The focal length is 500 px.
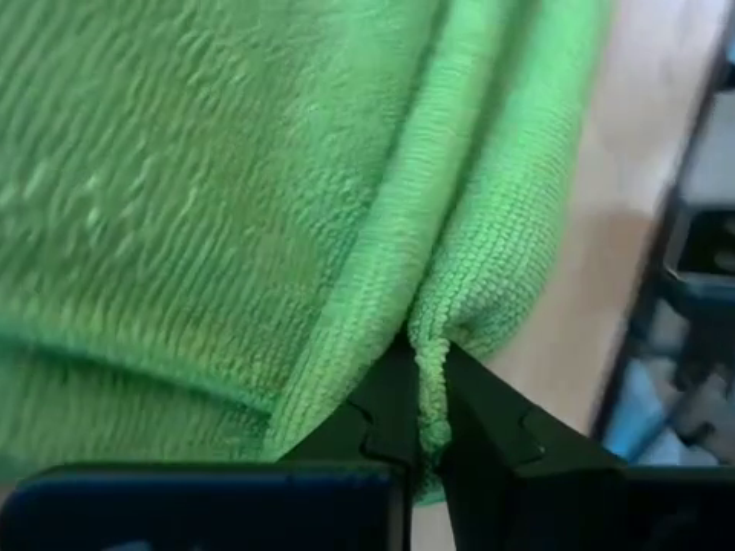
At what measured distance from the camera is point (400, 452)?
60mm

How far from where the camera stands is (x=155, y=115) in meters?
0.087

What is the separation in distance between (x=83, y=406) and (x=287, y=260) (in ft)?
0.145

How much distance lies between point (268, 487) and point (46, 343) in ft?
0.203

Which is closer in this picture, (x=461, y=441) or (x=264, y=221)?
(x=461, y=441)

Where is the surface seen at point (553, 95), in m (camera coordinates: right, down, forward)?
(0.047, -0.045, 0.123)

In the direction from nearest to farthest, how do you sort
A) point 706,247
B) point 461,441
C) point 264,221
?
point 461,441
point 264,221
point 706,247

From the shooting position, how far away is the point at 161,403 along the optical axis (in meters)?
0.090

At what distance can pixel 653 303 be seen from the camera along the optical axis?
220 mm

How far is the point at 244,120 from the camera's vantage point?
3.85 inches

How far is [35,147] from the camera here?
77 millimetres

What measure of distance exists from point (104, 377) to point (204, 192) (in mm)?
36

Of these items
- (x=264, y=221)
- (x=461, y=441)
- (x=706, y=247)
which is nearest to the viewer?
(x=461, y=441)

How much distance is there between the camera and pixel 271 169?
0.102m

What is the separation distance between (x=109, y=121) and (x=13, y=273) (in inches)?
1.11

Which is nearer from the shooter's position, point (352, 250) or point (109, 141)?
point (109, 141)

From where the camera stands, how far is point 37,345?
0.256ft

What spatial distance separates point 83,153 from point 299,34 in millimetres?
50

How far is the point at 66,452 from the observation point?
0.269 ft

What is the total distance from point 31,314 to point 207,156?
0.039 meters

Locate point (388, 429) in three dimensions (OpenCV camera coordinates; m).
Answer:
(0.003, 0.020, 0.066)

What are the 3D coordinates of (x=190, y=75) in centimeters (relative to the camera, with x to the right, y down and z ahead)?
(-3.2, -3.6, 9.1)

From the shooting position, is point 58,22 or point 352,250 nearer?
point 58,22
